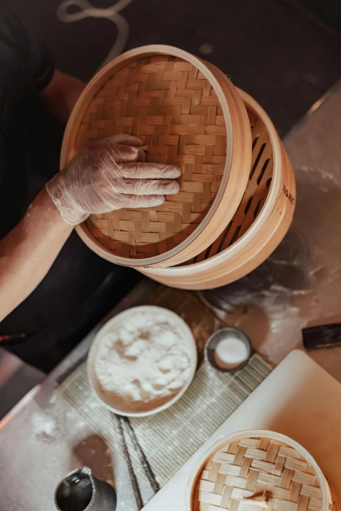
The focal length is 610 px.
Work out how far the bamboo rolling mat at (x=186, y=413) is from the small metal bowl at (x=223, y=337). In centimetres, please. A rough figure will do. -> 13 centimetres
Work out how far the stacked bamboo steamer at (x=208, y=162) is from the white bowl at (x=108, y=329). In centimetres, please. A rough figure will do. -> 36 centimetres
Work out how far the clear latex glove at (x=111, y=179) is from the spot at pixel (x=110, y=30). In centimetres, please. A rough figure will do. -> 53 centimetres
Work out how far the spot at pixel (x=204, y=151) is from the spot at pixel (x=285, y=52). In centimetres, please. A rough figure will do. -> 59 centimetres
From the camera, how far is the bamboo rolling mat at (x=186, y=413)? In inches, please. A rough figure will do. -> 36 inches
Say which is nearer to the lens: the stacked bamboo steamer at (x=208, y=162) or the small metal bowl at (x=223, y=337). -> the stacked bamboo steamer
